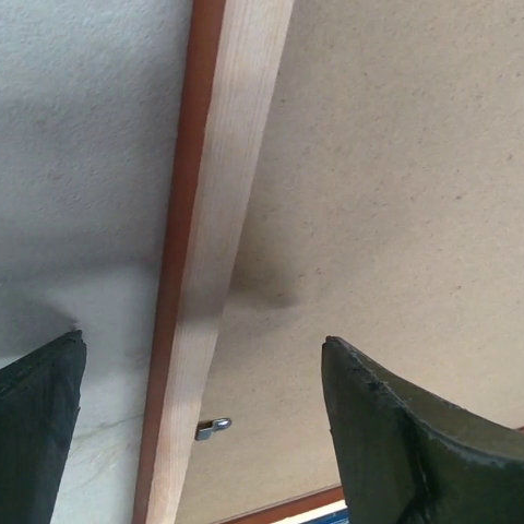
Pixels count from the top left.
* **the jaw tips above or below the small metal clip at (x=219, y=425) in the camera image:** above
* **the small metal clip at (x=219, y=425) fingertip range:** 7.3 centimeters
